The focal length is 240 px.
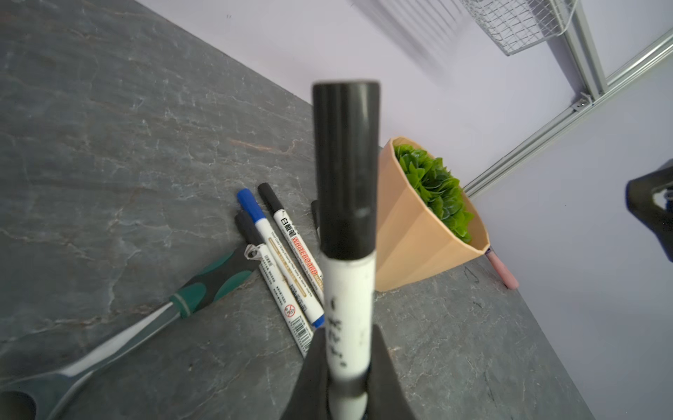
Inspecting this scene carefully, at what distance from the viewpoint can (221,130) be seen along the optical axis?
0.900 feet

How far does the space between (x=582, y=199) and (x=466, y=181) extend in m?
0.281

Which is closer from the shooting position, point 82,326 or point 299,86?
point 82,326

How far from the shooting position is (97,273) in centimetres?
14.3

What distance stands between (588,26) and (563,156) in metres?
0.302

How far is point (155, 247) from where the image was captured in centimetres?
16.9

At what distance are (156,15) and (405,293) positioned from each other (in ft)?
1.598

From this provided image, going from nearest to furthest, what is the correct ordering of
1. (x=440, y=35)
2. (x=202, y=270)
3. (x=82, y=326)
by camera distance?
(x=82, y=326) < (x=202, y=270) < (x=440, y=35)

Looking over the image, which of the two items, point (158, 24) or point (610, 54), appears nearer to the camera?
point (158, 24)

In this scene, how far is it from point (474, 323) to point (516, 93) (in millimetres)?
534

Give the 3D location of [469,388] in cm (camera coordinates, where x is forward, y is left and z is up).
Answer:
(28.2, -15.3, -20.3)

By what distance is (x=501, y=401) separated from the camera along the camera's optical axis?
1.002 feet

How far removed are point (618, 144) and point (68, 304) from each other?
951 millimetres

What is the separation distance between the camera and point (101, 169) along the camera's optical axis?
17.6cm

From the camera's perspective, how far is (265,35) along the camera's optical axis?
0.394m

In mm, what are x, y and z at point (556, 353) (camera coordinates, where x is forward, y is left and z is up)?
(533, -486, -311)

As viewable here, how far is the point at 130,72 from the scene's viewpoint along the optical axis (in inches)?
9.59

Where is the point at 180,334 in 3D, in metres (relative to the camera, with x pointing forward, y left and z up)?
(0.150, 0.102, -0.076)

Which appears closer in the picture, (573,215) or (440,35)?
(440,35)

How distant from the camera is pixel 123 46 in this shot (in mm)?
257

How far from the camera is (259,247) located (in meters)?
0.205

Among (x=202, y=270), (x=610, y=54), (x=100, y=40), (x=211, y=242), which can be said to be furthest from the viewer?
(x=610, y=54)

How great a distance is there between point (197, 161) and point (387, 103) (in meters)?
0.420
